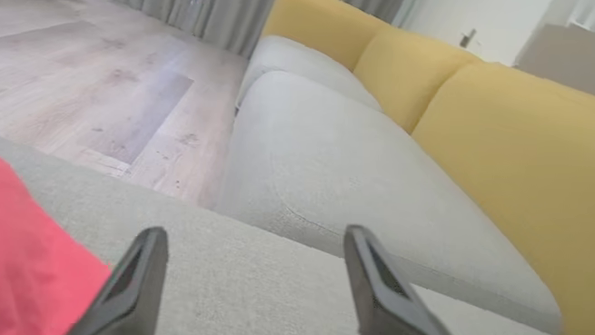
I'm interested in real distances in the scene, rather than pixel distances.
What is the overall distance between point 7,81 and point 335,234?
4.132ft

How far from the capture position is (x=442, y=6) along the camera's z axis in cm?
279.4

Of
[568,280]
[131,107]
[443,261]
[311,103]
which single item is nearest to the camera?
[443,261]

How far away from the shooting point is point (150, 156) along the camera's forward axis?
1320 millimetres

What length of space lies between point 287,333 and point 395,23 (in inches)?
138.88

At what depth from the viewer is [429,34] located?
2804 millimetres

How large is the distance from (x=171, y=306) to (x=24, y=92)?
4.400ft

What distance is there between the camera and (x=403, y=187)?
0.84 metres

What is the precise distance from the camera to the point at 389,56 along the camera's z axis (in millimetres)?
2290

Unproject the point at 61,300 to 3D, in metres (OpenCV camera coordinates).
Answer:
(-0.132, 0.074, 0.233)

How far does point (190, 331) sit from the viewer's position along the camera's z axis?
270mm

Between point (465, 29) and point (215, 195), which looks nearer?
point (215, 195)

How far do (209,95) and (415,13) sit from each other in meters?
1.74

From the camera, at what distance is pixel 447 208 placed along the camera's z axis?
86.5 centimetres

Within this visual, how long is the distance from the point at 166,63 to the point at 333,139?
169.4 centimetres

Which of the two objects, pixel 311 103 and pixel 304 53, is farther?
pixel 304 53

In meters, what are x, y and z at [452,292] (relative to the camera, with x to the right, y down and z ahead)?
(0.237, 0.193, 0.689)

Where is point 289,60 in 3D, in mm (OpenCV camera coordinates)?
(-36, -439, 1880)

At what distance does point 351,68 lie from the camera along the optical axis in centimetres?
279.3

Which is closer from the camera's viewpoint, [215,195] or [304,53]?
[215,195]

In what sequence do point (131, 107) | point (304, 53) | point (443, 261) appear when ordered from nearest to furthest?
point (443, 261), point (131, 107), point (304, 53)

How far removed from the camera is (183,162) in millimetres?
1397

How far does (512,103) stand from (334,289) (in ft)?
3.43
